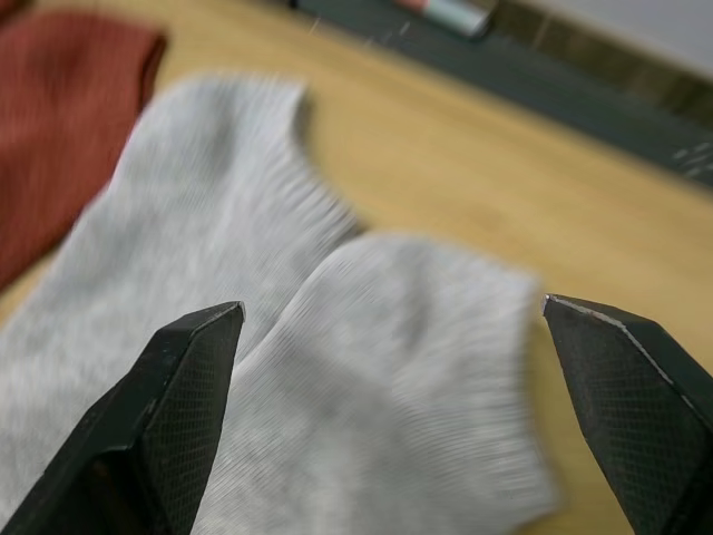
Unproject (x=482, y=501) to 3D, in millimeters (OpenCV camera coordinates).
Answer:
(37, 70, 127)

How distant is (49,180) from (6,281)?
0.044 metres

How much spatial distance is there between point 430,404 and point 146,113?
156 mm

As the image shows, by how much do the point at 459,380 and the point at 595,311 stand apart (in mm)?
62

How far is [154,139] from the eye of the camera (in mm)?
174

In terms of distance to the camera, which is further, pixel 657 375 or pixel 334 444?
pixel 334 444

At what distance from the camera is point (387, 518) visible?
12.7 centimetres

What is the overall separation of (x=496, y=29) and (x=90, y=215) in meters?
1.018

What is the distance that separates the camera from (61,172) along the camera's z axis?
17.8cm

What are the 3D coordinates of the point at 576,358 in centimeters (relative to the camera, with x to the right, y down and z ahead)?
(4.6, 2.0, 9.1)

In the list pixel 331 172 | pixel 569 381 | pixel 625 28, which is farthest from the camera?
pixel 625 28

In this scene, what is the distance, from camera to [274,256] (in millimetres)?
160

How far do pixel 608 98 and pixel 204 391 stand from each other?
105.0 centimetres

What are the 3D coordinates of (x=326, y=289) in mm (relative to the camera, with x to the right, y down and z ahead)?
(-11, 9, 153)

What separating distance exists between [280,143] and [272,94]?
0.024 meters

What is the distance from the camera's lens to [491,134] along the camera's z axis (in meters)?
0.175

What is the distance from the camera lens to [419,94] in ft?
0.600

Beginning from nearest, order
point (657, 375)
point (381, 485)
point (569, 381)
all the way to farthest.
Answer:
point (657, 375)
point (569, 381)
point (381, 485)

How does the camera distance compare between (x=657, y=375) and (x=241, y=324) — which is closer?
(x=657, y=375)

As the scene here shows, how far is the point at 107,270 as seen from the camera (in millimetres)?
163

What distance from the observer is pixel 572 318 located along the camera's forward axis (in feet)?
0.304

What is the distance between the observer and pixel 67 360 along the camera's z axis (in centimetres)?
15.0
